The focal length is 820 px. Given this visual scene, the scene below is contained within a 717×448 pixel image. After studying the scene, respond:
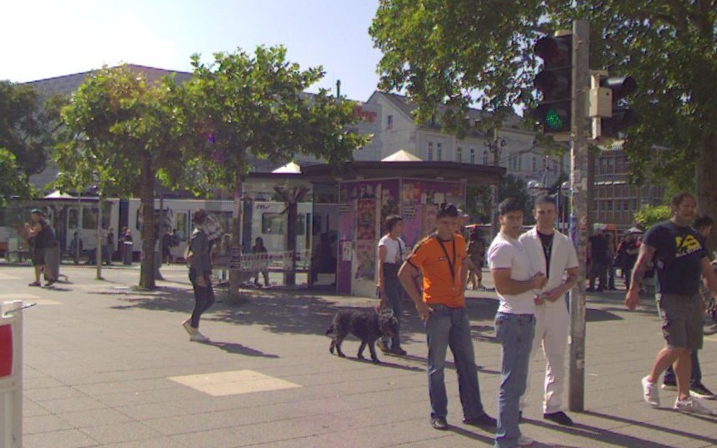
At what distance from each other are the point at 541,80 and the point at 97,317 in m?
7.84

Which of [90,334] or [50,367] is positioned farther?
[90,334]

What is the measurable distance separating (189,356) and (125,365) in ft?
2.96

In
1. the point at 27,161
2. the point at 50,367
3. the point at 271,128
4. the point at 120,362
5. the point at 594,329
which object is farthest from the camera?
the point at 27,161

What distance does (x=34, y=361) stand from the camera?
27.8 ft

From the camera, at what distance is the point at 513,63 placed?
94.0ft

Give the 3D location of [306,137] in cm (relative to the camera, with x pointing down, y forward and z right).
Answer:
(-148, 1458, -96)

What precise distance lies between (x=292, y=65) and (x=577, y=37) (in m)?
9.73

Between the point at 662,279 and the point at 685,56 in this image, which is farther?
the point at 685,56

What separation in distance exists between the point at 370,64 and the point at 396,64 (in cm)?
84

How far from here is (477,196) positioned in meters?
52.1

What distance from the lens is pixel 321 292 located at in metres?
17.5

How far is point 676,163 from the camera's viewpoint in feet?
75.1

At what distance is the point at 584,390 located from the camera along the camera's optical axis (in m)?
8.10

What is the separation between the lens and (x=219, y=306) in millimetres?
14475

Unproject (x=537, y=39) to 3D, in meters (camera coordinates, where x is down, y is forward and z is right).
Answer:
(-1.54, 7.34, 1.52)

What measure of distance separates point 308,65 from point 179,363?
8.51 meters

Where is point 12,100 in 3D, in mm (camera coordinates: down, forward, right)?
(-9306, 61342, -27063)

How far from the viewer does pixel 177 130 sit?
49.2 feet

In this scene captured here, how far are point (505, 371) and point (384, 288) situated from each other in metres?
4.42

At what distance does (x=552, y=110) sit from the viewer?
7.23 metres

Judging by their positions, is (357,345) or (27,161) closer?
(357,345)

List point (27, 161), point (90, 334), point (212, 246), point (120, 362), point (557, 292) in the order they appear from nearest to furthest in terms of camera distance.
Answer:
point (557, 292) < point (120, 362) < point (90, 334) < point (212, 246) < point (27, 161)
